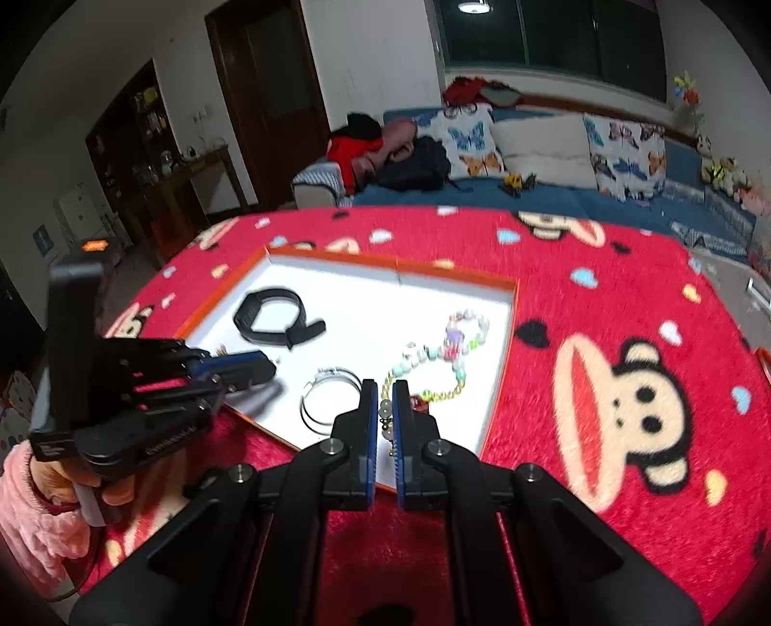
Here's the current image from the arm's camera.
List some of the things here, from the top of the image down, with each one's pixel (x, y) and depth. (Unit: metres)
1. red cloth: [463, 90]; 1.359 m
2. white pillow: [464, 132]; 1.353 m
3. white pillow: [555, 149]; 1.236 m
4. red cloth: [342, 150]; 1.271 m
5. black backpack: [428, 167]; 1.254 m
6. yellow toy: [513, 181]; 1.212 m
7. white shallow box: [371, 307]; 0.281 m
8. black fitness band: [299, 332]; 0.252 m
9. silver bangle bracelet: [325, 375]; 0.233 m

